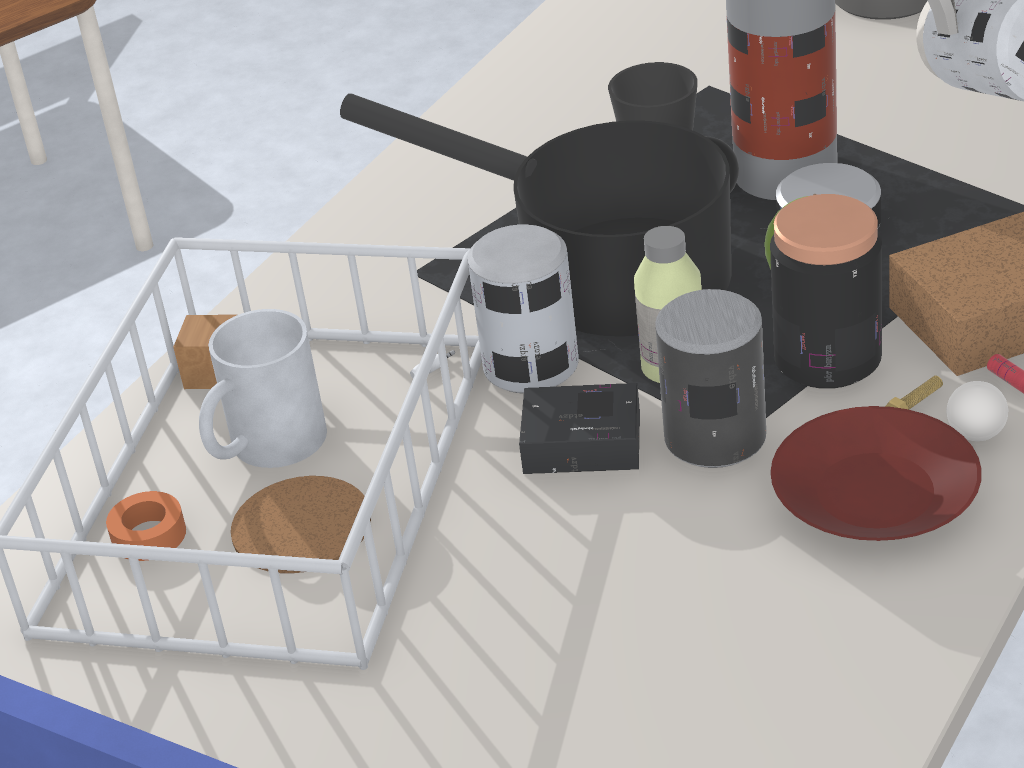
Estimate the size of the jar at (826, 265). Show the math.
Actual size ≈ 14.3 cm
Opposite edges: (826, 194), (826, 388)
Size in pixels = 388 - 194 = 194 px
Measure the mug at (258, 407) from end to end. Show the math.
Actual size ≈ 11.6 cm
Opposite edges: (240, 314), (270, 467)
Size in pixels = √((270 - 240)² + (467 - 314)²) = 156 px
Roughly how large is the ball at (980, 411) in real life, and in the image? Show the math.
Actual size ≈ 4.1 cm
Opposite edges: (947, 411), (1007, 411)
Size in pixels = 1007 - 947 = 60 px
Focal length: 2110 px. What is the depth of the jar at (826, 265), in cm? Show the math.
Depth = focal length × actual size / size in pixels = 2110 × 14.3 / 194 = 155.5 cm
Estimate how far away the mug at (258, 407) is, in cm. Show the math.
Depth = focal length × actual size / size in pixels = 2110 × 11.6 / 156 = 156.9 cm
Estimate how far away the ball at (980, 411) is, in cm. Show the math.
Depth = focal length × actual size / size in pixels = 2110 × 4.1 / 60 = 144.2 cm
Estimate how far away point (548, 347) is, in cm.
157.5
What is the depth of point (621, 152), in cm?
173.4
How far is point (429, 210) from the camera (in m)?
1.823
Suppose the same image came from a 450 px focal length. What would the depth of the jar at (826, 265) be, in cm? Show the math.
Depth = focal length × actual size / size in pixels = 450 × 14.3 / 194 = 33.2 cm
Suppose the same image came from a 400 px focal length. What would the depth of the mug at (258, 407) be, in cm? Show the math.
Depth = focal length × actual size / size in pixels = 400 × 11.6 / 156 = 29.7 cm
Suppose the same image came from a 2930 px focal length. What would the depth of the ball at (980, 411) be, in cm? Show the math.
Depth = focal length × actual size / size in pixels = 2930 × 4.1 / 60 = 200.2 cm
